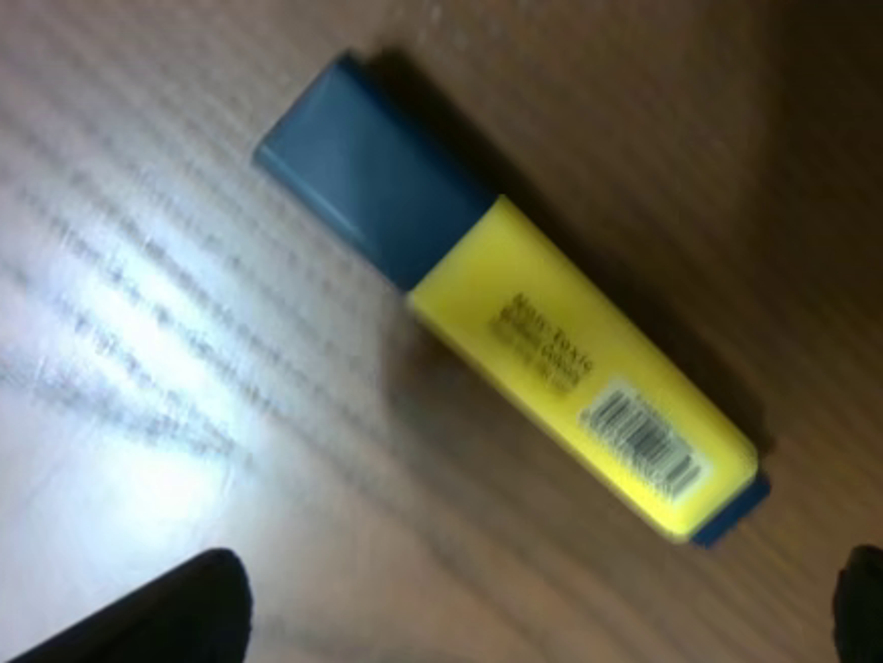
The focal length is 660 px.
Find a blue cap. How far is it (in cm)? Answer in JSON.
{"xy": [362, 164], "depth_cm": 10.5}
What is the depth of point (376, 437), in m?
0.136
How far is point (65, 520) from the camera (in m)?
0.134
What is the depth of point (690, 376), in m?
0.141
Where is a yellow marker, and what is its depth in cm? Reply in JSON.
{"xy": [506, 300], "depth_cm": 11.5}
